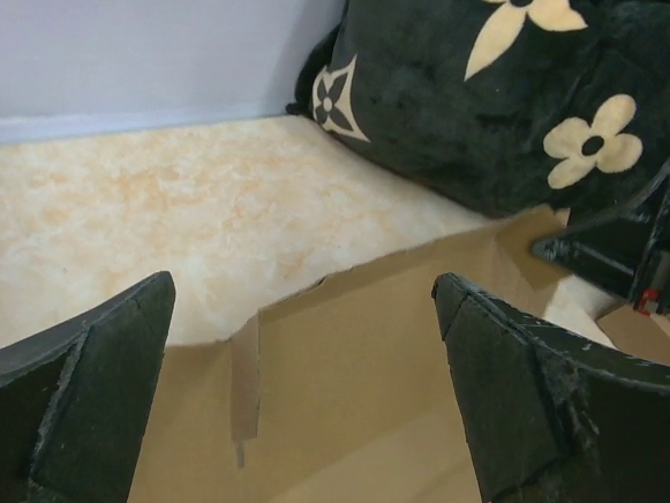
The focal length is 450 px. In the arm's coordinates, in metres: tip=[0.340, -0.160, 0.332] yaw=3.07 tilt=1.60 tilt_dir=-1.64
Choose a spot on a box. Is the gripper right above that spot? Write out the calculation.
Box: at (368, 433)
Going straight down, the gripper lands at: (223, 487)
Gap right in the picture ≈ 0.128 m
Gap up in the picture ≈ 0.050 m
Picture right, in the arm's axes = (cos(yaw), sin(yaw)) = (cos(3.07), sin(3.07)) = (-0.997, 0.072)
Picture up, in the arm's axes = (-sin(yaw), cos(yaw)) = (-0.072, -0.997)
Move = gap right × picture right + gap up × picture up = 0.128 × (-0.997, 0.072) + 0.050 × (-0.072, -0.997) = (-0.131, -0.041) m
New position = tip + move = (0.340, -0.160) + (-0.131, -0.041) = (0.209, -0.201) m
Length of the move = √((-0.131)² + (-0.041)²) = 0.137 m
Lined up (within 0.02 m)? 0.137 ≥ 0.02, so no
